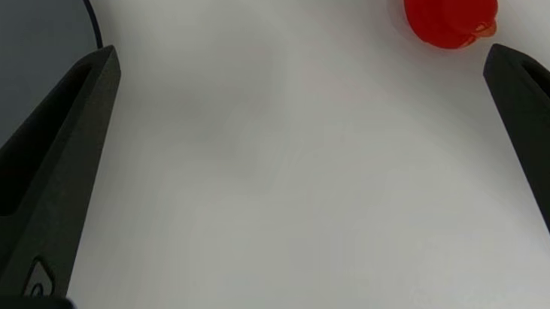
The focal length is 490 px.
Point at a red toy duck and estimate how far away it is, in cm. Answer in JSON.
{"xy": [450, 3], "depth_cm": 24.6}
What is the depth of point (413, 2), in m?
0.26
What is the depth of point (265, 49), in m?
0.28
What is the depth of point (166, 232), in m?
0.26
